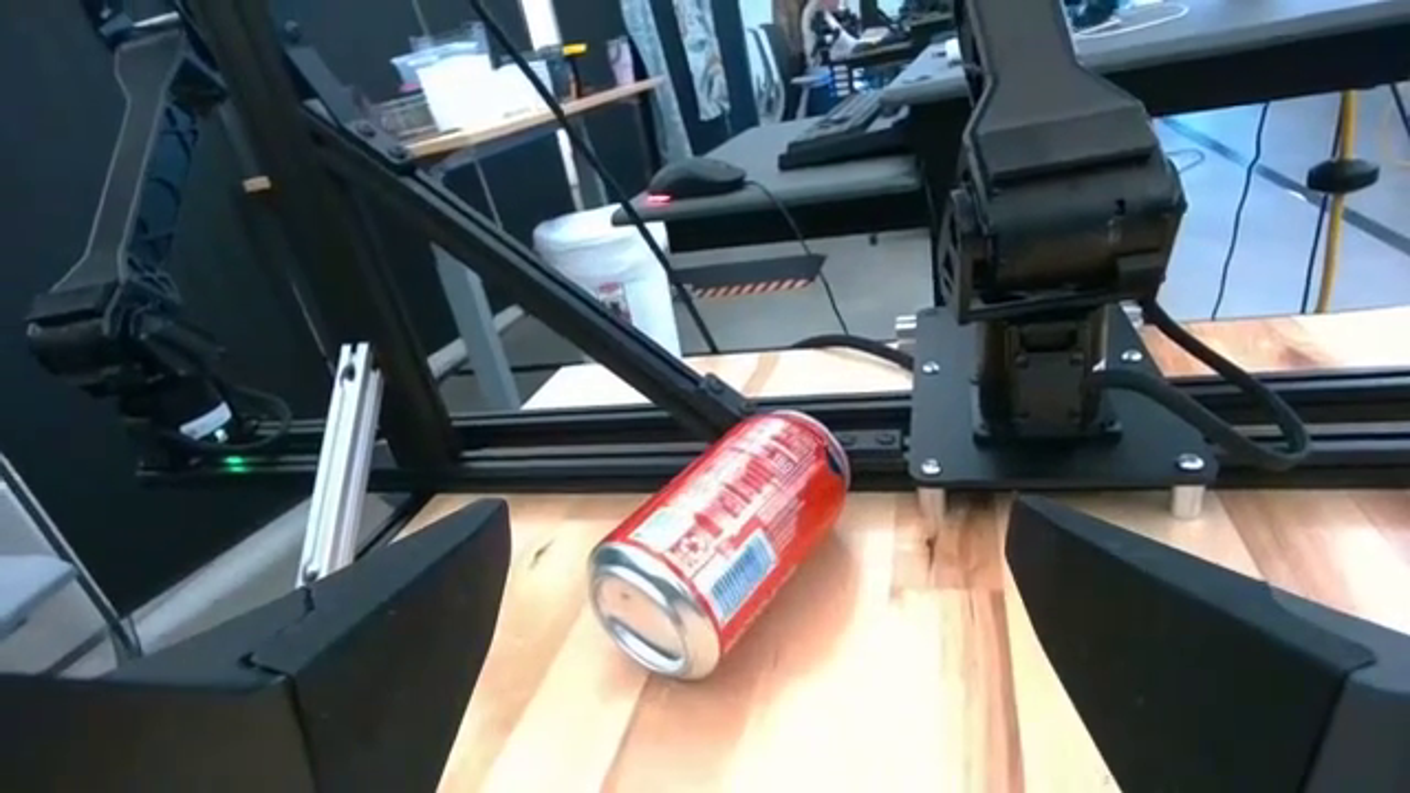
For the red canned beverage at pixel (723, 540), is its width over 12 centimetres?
nope
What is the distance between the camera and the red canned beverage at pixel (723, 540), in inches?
around 10.4 inches
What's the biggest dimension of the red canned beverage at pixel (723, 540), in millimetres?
around 125 millimetres
